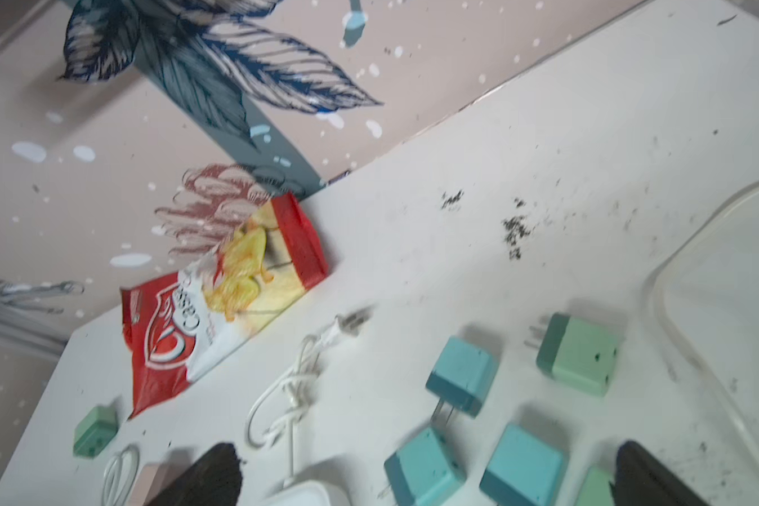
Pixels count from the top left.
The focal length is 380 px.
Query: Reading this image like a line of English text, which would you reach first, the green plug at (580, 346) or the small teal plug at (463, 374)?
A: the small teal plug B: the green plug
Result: A
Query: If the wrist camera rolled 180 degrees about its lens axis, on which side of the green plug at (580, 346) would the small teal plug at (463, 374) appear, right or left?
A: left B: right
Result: B
